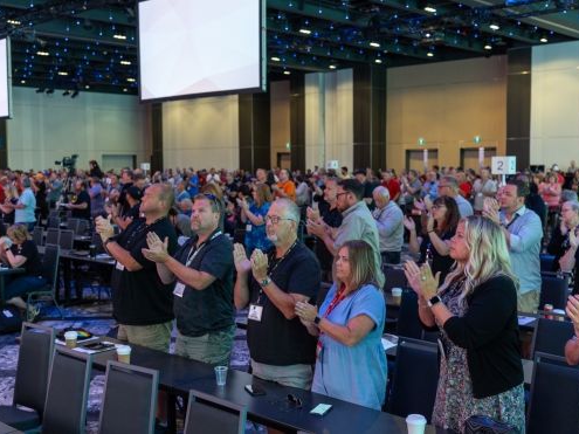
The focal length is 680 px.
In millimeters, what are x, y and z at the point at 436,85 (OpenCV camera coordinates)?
(5039, -4479, 23286)

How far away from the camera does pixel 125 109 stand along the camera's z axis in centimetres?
3146

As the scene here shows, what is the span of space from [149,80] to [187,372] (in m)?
4.35

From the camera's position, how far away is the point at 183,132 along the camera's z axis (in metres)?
29.1

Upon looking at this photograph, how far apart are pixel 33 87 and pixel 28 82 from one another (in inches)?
31.7

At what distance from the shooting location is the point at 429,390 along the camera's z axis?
333 centimetres

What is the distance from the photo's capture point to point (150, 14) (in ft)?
23.0

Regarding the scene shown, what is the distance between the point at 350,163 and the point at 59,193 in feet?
34.8

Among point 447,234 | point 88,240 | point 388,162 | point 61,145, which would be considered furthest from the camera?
point 61,145

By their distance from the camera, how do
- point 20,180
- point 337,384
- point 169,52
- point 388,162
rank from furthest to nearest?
point 388,162 > point 20,180 > point 169,52 > point 337,384

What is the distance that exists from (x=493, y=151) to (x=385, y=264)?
17.3m

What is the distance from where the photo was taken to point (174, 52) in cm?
679

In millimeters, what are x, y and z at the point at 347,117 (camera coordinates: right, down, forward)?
(2079, -3534, 24205)

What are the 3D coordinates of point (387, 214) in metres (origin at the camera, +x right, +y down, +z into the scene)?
(1.02, -0.02, 7.04)

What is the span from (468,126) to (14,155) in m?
18.2

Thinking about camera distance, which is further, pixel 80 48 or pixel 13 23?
pixel 80 48

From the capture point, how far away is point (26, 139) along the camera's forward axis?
1119 inches

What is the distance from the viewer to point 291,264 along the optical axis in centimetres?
333

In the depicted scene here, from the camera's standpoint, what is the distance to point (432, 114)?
2352cm

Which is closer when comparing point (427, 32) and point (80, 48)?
point (427, 32)

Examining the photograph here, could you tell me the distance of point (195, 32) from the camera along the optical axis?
257 inches

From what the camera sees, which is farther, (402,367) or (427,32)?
(427,32)

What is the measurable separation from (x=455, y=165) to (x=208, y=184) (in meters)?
17.0
